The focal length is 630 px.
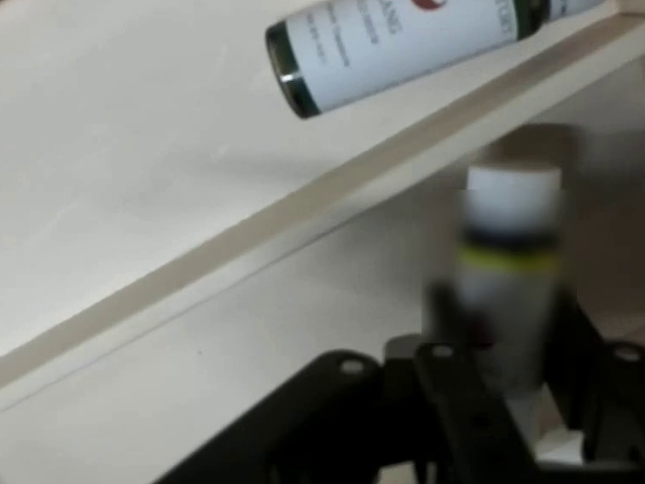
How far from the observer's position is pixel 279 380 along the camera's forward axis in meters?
0.193

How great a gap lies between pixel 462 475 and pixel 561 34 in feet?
0.377

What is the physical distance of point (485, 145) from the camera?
148 mm

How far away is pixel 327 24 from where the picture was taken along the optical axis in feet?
0.452

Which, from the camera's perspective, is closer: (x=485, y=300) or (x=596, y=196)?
(x=485, y=300)

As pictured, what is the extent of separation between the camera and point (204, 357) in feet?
0.631

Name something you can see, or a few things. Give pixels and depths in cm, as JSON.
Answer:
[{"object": "flame-labelled bottle", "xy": [401, 35], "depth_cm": 13.5}, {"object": "white-capped bottle", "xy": [513, 244], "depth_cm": 13.9}]

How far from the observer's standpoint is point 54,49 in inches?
6.61

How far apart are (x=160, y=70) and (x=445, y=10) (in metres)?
0.076

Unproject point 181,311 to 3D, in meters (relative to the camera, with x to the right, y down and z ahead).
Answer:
(-0.036, 0.018, 0.164)

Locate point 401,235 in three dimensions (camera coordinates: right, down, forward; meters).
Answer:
(0.022, -0.002, 0.175)

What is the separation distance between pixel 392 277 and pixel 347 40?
7.0 cm

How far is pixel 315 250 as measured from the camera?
7.04 inches

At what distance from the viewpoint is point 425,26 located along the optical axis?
0.134m

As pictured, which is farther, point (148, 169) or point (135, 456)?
point (135, 456)

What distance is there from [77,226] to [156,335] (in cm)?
3.8

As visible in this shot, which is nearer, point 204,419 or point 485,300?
point 485,300

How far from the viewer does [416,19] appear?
134 mm
